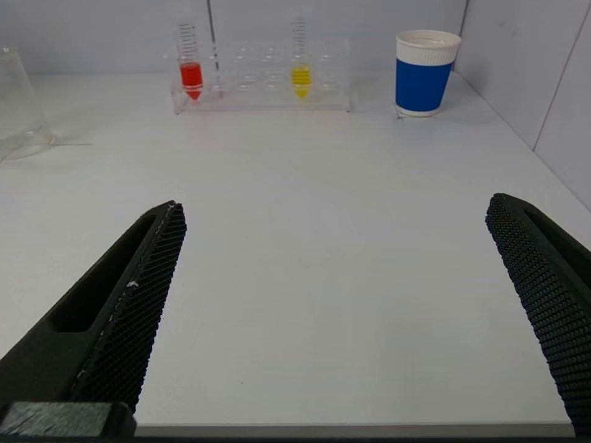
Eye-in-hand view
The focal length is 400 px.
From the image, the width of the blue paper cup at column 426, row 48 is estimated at 6.2 centimeters.
